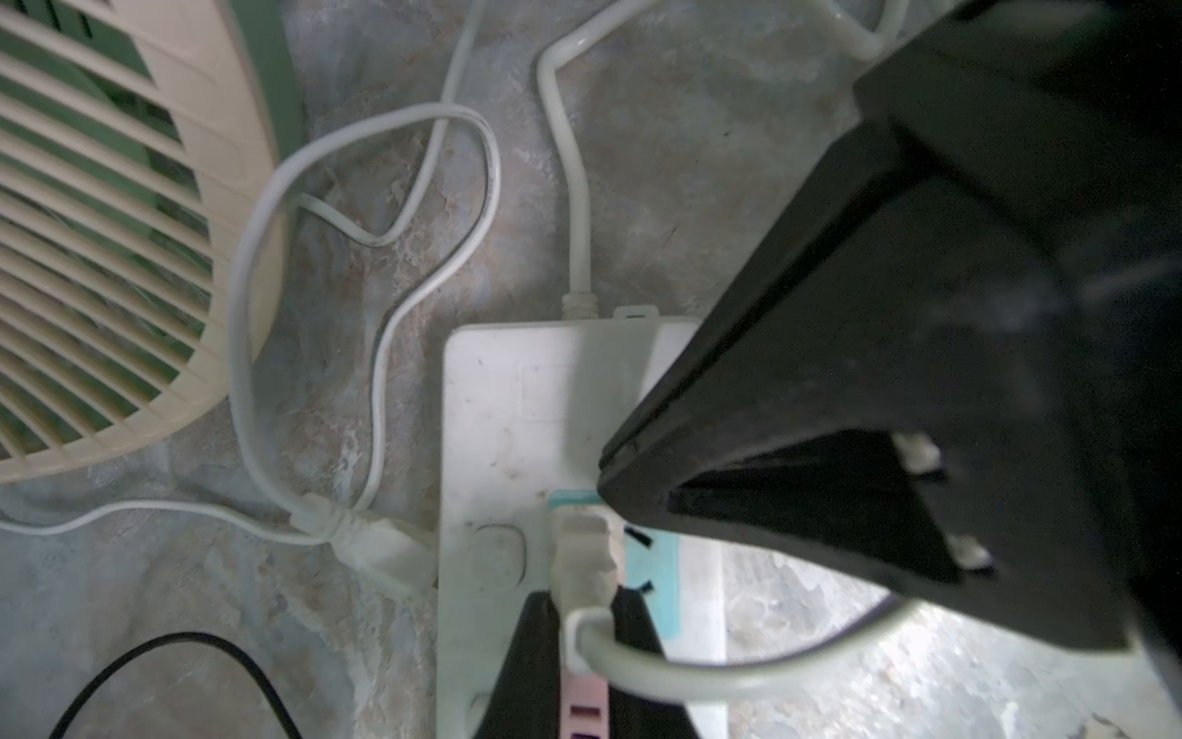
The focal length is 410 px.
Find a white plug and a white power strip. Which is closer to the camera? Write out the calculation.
White plug: at (391, 552), depth ≈ 14.5 cm
White power strip: at (543, 386), depth ≈ 11.1 cm
Comparison: 11.1 < 14.5
Closer: white power strip
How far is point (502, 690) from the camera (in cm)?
6.5
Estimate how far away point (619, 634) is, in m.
0.078
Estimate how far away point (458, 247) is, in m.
0.147
